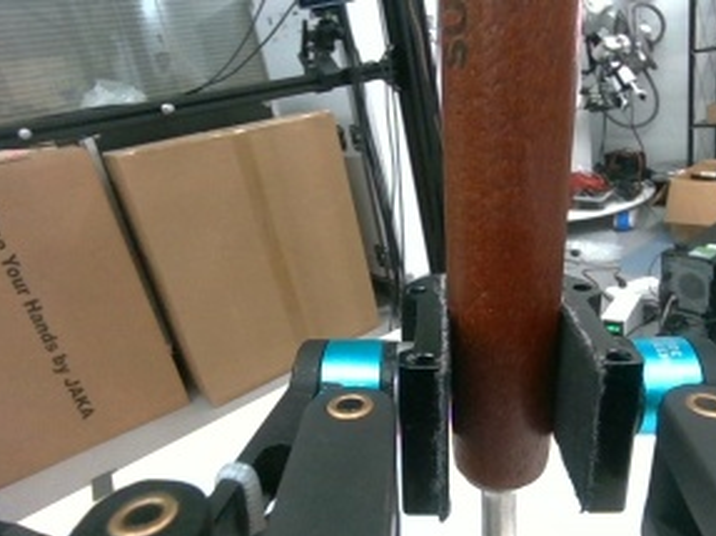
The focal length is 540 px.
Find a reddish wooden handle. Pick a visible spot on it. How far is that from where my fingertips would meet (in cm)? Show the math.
Where the fingertips would meet: at (482, 339), depth: about 11.2 cm
Reddish wooden handle: at (507, 38), depth: about 7.5 cm
Forward = object depth - fingertip depth = 7.5 - 11.2 = -3.7 cm
Right of the fingertips: about 0.1 cm
Down from the fingertips: about -4.5 cm
Straight-line distance = sqrt(forward^2 + right^2 + down^2) = sqrt((-3.7)^2 + 0.1^2 + (-4.5)^2) = 5.8 cm
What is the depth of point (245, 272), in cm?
193.8
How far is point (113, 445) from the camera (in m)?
1.841
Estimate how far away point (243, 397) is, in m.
2.020
